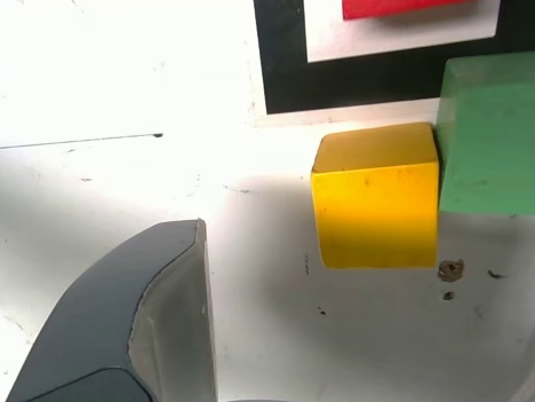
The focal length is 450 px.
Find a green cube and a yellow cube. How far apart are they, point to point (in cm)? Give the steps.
Green cube: at (509, 133), depth: about 12.8 cm
Yellow cube: at (377, 198), depth: about 15.1 cm
Difference across the image: about 3.3 cm
Depth difference = 15.1 - 12.8 = 2.3 cm
Straight-line distance = sqrt(difference across the image^2 + depth difference^2) = sqrt(3.3^2 + 2.3^2) = 4.0 cm
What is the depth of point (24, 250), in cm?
28.8
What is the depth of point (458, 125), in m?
0.13
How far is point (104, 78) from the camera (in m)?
0.20
